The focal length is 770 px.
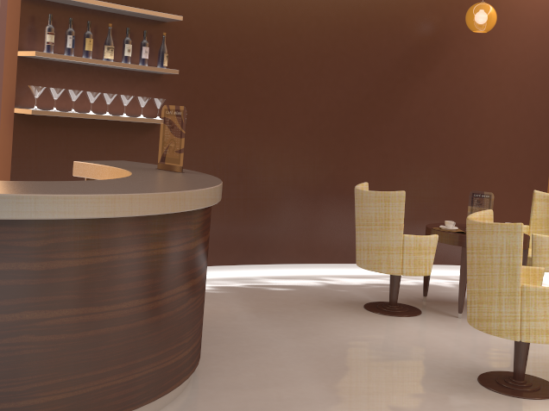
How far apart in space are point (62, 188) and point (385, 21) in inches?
196

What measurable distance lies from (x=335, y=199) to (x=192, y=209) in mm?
3986

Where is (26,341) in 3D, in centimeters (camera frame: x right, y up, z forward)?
(-100, -55, 316)

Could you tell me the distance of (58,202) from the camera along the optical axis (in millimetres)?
3098

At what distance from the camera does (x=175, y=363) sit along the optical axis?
3.88 m

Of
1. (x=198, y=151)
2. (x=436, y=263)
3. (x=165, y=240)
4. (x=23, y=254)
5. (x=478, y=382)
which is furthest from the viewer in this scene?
(x=436, y=263)

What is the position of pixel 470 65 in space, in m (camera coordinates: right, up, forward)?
(2.05, 1.48, 7.89)

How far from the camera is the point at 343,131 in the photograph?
297 inches

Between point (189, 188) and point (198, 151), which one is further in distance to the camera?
point (198, 151)

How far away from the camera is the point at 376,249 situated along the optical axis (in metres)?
6.00

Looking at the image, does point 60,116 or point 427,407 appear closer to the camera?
point 427,407

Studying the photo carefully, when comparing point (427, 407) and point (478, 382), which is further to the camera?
point (478, 382)

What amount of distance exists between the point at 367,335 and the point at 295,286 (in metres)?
1.56

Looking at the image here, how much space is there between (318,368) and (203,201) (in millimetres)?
1446

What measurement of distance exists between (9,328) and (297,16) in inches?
190

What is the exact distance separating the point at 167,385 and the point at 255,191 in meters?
3.56

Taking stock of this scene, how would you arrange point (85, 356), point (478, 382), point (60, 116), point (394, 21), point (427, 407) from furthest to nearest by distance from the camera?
1. point (394, 21)
2. point (60, 116)
3. point (478, 382)
4. point (427, 407)
5. point (85, 356)

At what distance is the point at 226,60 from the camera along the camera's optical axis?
6890 mm

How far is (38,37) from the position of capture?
580 cm

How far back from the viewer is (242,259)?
7249 millimetres

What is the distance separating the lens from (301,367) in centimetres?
467

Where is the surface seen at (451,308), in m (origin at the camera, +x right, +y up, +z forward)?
(1.51, -0.88, 6.51)

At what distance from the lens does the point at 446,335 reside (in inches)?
222
